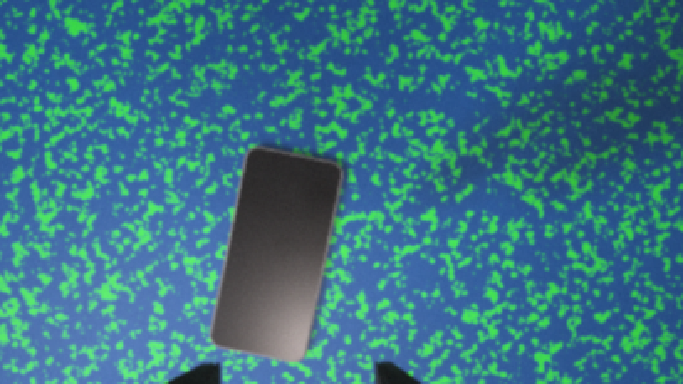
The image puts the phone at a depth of 10.9 in.
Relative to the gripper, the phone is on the left.
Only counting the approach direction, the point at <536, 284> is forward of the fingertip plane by 5.9 in.
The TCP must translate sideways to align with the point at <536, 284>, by 6.7 in to the right.
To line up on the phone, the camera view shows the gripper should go up.
